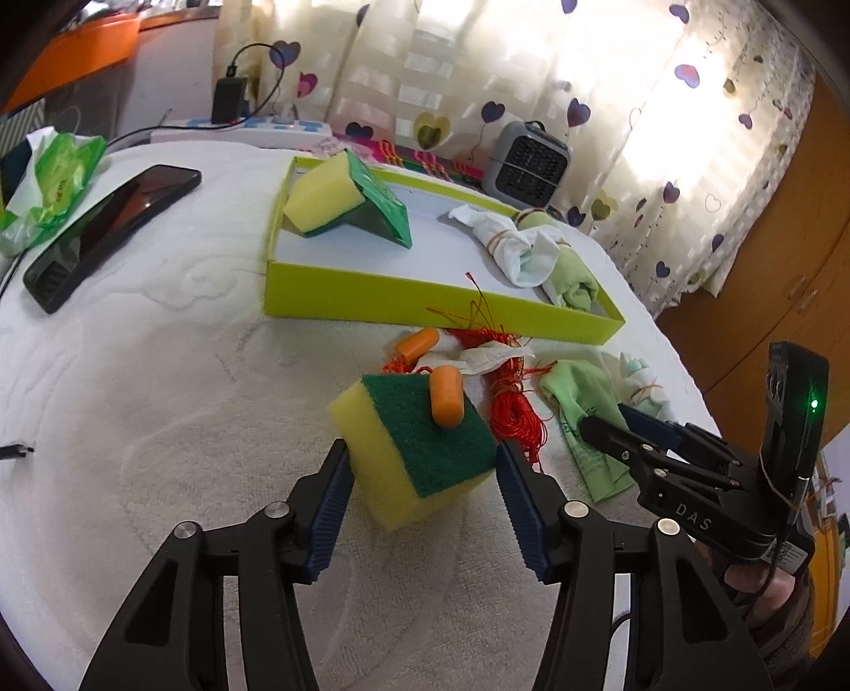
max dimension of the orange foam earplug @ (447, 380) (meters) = 0.02
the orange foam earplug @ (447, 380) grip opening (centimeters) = 1
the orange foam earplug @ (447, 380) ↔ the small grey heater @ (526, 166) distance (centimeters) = 43
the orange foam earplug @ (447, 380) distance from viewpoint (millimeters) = 112
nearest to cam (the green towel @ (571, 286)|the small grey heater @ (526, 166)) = green towel
